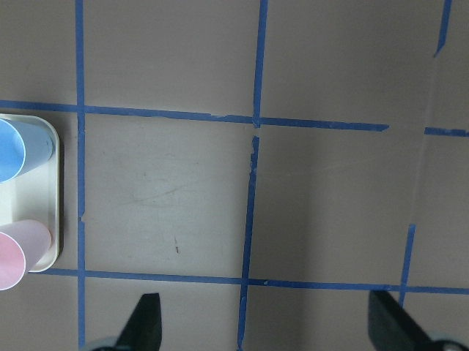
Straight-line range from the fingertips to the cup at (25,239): 0.380 meters.
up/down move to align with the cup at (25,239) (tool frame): 0.050 meters down.
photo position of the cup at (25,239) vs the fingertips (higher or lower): Higher.
